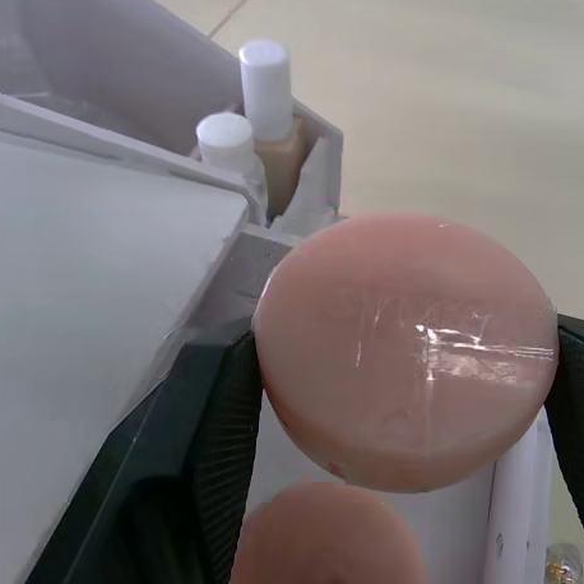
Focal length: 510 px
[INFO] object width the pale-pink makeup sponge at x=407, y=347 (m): 0.054
